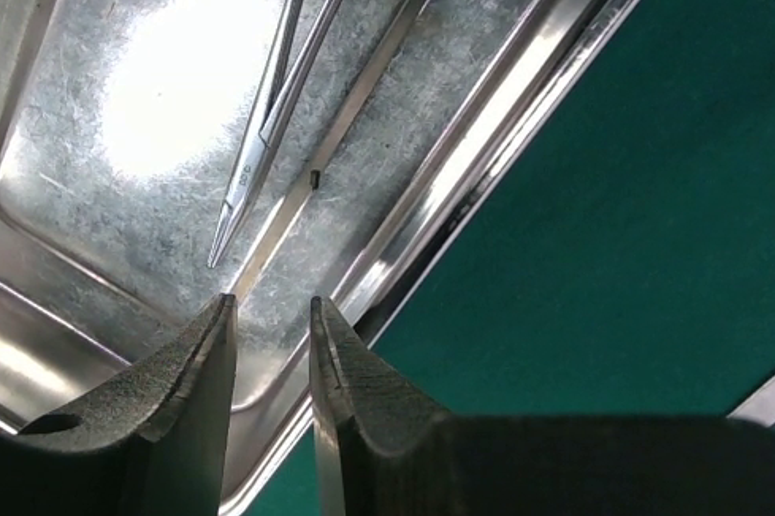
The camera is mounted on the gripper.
Operator: distance left right from fingers to the green cloth at (628, 276) in meters? Format: JSON Use signs: + is right.
Robot: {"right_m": 0.098}
Operator: How much farther forward along the gripper's pointing direction is the green cloth at (628, 276) than the fingertips in meters? Format: JSON
Robot: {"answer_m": 0.019}
